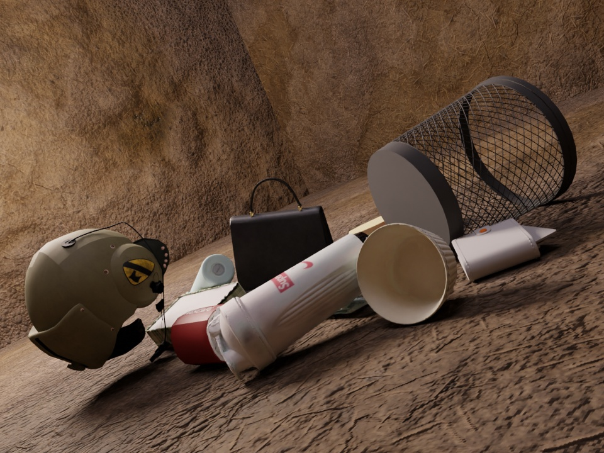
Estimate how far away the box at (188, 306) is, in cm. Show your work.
Edges: (151, 339), (236, 281)
Actual size across the view ≈ 18.8 cm
Size in the image = √((236 - 151)² + (339 - 281)²) = 103 px
Focal length ≈ 580 px
Depth = focal length · actual size / size in the image = 580 · 18.8 / 103 = 105.9 cm
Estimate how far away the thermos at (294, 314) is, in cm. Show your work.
Edges: (206, 331), (362, 244)
Actual size across the view ≈ 22.7 cm
Size in the image = √((362 - 206)² + (331 - 244)²) = 179 px
Depth = focal length · actual size / size in the image = 580 · 22.7 / 179 = 73.6 cm
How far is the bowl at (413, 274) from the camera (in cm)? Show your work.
Edges: (406, 223), (406, 325)
Actual size across the view ≈ 11.8 cm
Size in the image = 325 - 223 = 102 px
Depth = focal length · actual size / size in the image = 580 · 11.8 / 102 = 67.1 cm
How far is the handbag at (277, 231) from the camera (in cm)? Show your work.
Edges: (234, 262), (323, 209)
Actual size across the view ≈ 18.3 cm
Size in the image = √((323 - 234)² + (262 - 209)²) = 104 px
Depth = focal length · actual size / size in the image = 580 · 18.3 / 104 = 102.1 cm
